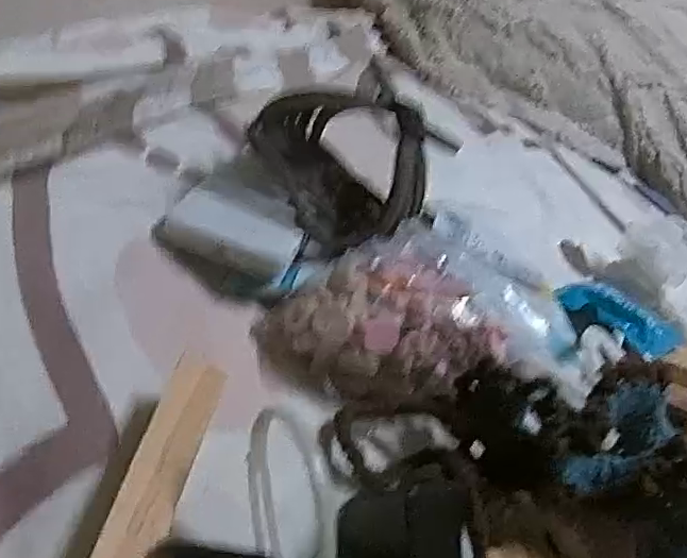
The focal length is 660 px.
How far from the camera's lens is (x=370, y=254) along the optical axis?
193mm

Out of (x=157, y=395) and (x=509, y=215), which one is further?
(x=509, y=215)

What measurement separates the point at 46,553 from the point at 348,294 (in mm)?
105

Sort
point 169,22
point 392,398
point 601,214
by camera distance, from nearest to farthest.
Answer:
point 392,398, point 169,22, point 601,214

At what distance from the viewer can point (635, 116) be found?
545 mm

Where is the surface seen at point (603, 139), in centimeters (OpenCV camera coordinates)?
(22.8, -13.2, 54.3)

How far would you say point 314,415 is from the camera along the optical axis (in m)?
0.173

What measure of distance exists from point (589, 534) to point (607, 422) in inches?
1.49

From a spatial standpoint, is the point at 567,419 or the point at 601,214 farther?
the point at 601,214

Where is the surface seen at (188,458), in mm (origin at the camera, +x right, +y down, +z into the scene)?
(-31, 35, 123)

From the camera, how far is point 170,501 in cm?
11.6

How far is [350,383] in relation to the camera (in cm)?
18.0

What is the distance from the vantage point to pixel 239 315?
185 millimetres

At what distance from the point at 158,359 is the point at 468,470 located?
8.6 cm

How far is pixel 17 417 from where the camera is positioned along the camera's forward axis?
12.7 centimetres

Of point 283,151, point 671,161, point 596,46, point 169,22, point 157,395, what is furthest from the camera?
point 671,161

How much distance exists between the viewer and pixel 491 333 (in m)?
0.189

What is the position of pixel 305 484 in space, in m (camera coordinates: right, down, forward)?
(-0.009, 0.051, 0.157)

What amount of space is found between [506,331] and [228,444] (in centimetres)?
8.9

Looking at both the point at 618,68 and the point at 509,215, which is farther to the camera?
the point at 618,68

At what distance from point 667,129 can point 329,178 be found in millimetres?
485

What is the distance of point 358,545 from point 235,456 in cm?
3.7

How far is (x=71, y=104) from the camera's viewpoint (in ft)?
0.570
